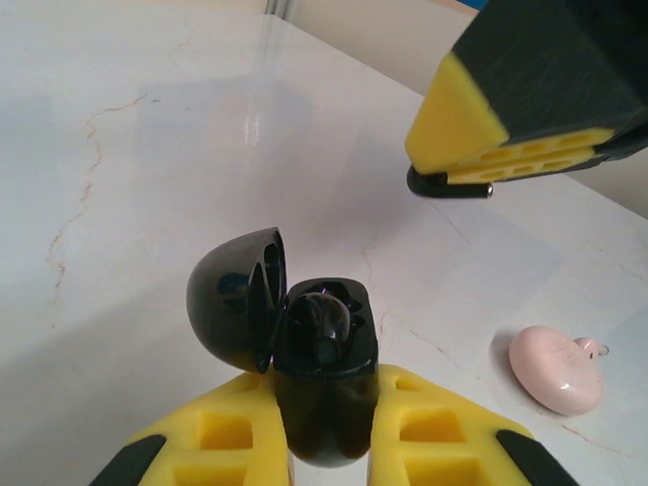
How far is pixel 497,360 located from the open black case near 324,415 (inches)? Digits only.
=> 7.1
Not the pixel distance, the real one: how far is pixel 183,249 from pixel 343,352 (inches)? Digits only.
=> 6.1
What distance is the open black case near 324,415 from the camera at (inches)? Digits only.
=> 2.9
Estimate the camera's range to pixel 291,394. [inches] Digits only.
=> 2.9
